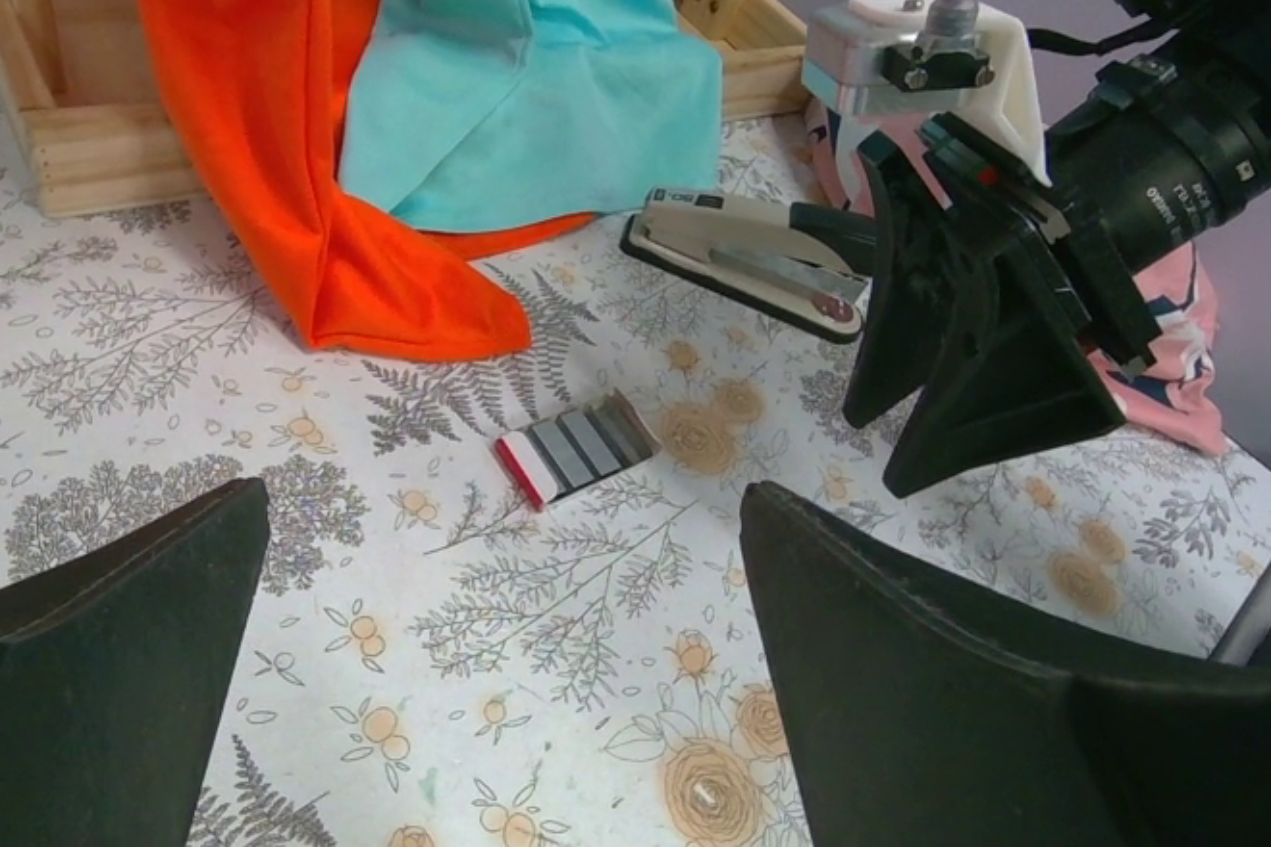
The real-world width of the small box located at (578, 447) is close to 3.8 centimeters.
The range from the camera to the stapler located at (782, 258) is 49.1 centimeters.
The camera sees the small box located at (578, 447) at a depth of 38.9 centimeters.
